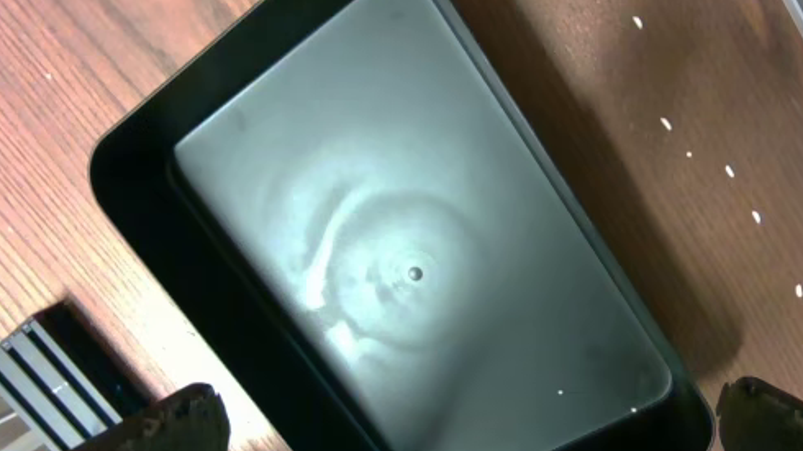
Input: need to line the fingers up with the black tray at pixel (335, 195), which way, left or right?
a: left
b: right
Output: a: left
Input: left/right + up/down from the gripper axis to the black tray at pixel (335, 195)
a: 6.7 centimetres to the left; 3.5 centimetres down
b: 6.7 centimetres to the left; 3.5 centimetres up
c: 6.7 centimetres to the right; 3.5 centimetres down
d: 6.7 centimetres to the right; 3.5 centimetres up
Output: a: 6.7 centimetres to the left; 3.5 centimetres down
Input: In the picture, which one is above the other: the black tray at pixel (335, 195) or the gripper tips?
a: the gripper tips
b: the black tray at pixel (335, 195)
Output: b: the black tray at pixel (335, 195)
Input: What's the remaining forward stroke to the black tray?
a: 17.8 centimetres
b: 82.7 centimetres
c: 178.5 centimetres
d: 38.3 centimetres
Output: a: 17.8 centimetres
